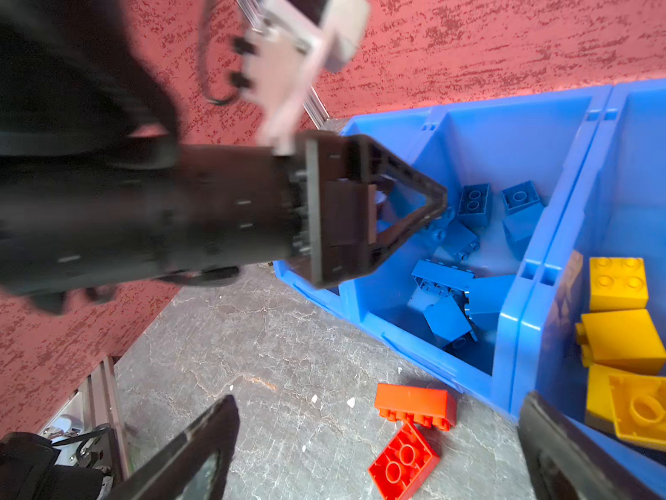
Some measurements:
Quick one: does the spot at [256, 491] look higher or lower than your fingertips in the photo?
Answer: lower
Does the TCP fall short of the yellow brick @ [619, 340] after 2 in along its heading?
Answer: yes
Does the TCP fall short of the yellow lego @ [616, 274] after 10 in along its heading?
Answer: no
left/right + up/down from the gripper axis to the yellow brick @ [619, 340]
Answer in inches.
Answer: right by 6.5; down by 2.0
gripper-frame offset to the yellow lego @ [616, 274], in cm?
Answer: right by 17.8; down by 2.1; forward by 12.1
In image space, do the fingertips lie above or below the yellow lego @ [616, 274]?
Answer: below
